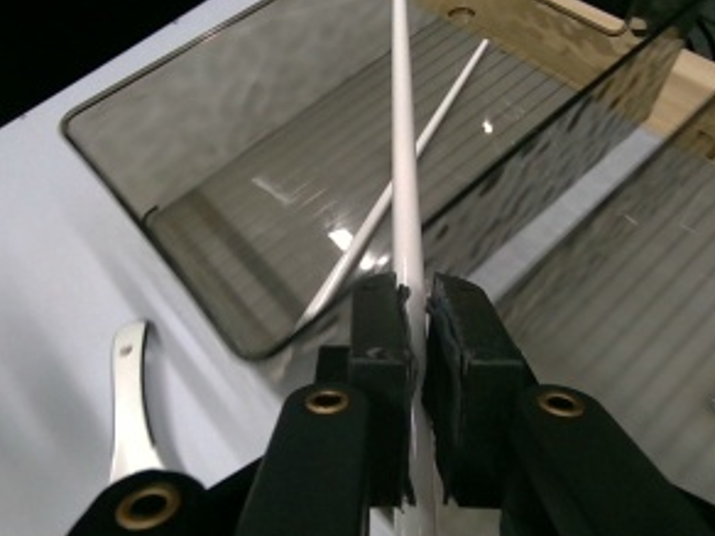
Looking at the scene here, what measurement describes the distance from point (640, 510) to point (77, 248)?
0.311 m

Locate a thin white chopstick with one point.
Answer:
(400, 130)

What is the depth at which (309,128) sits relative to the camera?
320 millimetres

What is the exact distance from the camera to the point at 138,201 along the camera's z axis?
0.290m

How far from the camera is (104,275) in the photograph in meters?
0.287

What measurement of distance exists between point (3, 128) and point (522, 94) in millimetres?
338

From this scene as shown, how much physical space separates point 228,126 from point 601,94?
0.191m

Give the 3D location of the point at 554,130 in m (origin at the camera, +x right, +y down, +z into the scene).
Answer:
(0.078, -0.054, 0.211)

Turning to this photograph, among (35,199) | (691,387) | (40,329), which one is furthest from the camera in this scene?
(35,199)

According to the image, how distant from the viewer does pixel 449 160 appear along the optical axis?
11.65 inches

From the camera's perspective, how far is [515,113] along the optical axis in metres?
0.307

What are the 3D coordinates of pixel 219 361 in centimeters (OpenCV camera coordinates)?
(-6.6, 4.4, 25.4)

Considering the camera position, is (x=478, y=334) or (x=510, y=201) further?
(x=510, y=201)

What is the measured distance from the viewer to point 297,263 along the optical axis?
10.79 inches

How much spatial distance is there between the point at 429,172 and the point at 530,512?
0.243m

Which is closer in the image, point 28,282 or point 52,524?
point 52,524

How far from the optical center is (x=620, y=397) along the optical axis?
222mm

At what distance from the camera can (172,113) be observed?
0.272 m
